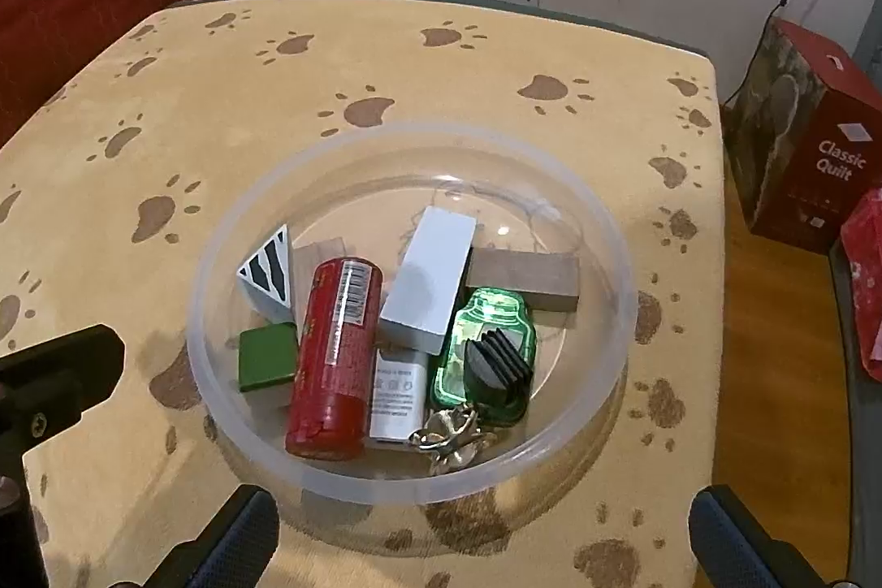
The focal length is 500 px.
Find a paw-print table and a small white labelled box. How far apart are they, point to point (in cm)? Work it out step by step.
Paw-print table: at (402, 584), depth ~ 19.5 cm
Small white labelled box: at (395, 393), depth ~ 21.4 cm
Difference in the image plane ~ 8.1 cm
Depth difference = 21.4 - 19.5 = 1.9 cm
Straight-line distance = sqrt(difference in the image plane**2 + depth difference**2) = sqrt(8.1**2 + 1.9**2) = 8.3 cm
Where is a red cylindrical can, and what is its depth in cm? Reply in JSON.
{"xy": [334, 357], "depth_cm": 19.8}
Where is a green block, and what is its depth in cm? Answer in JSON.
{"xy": [264, 357], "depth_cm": 21.4}
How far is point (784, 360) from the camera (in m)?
1.05
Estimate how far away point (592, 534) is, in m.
0.21
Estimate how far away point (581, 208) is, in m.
0.28
